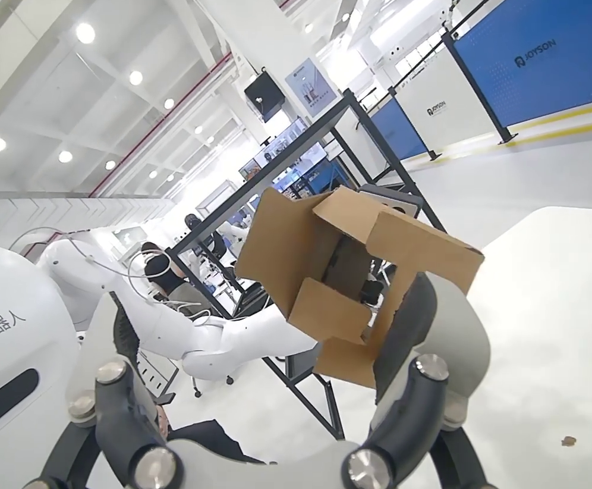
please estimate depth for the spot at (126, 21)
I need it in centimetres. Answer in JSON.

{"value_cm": 390.1}

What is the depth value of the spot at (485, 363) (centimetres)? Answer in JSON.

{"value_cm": 8.0}

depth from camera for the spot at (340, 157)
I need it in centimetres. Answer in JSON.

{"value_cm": 344.4}

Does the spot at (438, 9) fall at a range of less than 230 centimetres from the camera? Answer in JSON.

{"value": false}

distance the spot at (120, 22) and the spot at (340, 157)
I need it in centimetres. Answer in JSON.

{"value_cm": 373.7}

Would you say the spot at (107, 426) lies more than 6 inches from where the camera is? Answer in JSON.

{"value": false}

